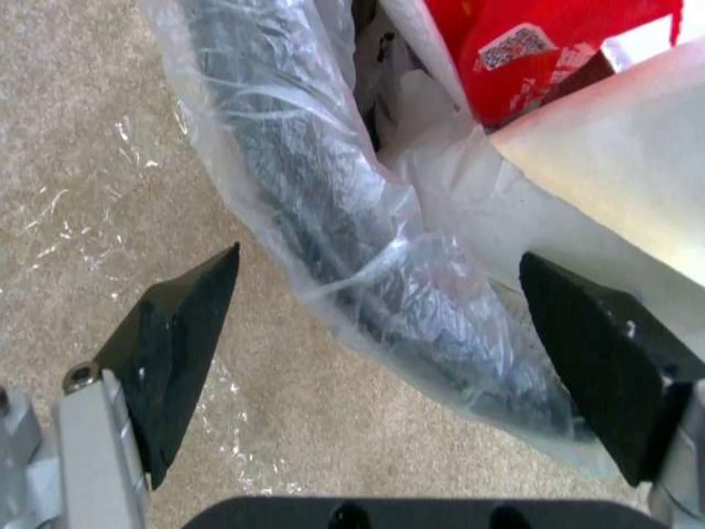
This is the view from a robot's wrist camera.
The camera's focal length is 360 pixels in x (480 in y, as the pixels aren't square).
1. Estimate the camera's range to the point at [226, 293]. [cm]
About 12.9 cm from the camera.
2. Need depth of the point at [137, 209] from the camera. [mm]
Its depth is about 317 mm.
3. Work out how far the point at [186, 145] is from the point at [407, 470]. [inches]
Just about 12.0 in.
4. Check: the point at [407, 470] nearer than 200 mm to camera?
no
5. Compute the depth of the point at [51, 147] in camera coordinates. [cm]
It's 31.0 cm away.
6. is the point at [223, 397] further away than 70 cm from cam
no
